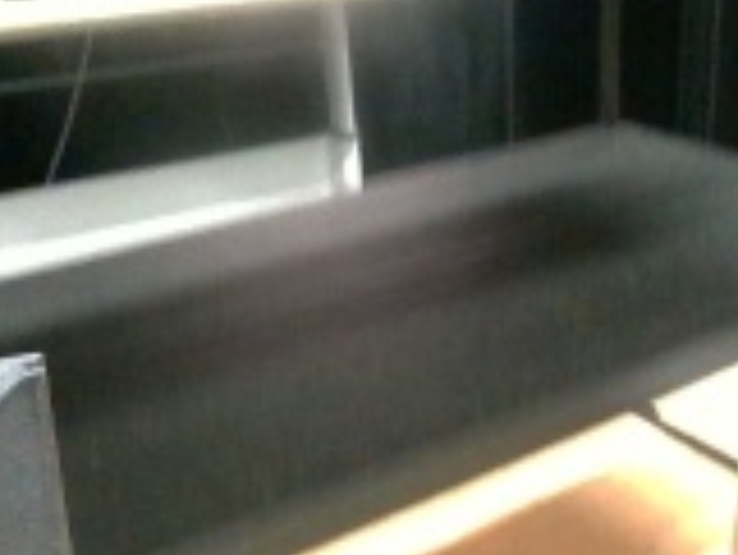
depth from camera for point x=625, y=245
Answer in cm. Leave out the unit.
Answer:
31.1
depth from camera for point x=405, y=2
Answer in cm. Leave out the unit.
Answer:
198.2
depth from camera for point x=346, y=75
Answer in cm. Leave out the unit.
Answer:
189.2
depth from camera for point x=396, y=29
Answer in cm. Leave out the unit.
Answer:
199.4
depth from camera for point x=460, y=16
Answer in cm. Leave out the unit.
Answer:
203.3
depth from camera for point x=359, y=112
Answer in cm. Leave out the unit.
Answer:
201.0
